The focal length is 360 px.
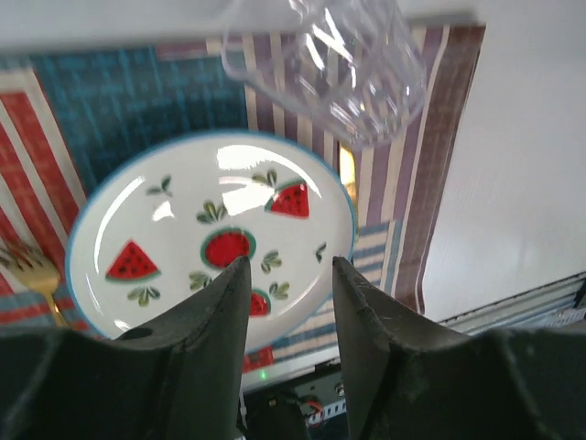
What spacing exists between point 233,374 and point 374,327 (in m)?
0.049

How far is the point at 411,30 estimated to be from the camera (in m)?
0.233

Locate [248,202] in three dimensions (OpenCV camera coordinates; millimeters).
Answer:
(-33, -13, 254)

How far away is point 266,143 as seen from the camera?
8.87 inches

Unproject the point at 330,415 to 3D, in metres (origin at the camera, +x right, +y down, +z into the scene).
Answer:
(0.046, 0.256, 0.466)

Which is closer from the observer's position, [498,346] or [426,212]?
[498,346]

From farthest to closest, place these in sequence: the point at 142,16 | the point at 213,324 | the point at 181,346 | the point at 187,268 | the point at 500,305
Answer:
the point at 500,305
the point at 187,268
the point at 142,16
the point at 213,324
the point at 181,346

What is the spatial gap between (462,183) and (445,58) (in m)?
0.127

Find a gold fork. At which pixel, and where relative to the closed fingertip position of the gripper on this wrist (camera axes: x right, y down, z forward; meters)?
(35, 273), offset (-0.168, 0.016, 0.080)

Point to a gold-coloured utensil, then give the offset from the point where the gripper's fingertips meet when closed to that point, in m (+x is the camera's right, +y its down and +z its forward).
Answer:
(348,174), offset (0.043, -0.054, 0.130)

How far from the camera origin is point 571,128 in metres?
0.347

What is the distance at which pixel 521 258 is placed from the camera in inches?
17.61

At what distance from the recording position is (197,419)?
0.234 ft

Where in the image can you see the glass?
(377,84)

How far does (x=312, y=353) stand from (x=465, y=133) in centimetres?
25.9

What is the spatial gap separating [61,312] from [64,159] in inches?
4.75

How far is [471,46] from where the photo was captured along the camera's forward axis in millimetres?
253

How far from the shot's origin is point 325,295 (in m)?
0.318

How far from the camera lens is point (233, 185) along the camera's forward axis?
243 millimetres

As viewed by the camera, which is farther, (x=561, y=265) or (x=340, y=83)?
(x=561, y=265)
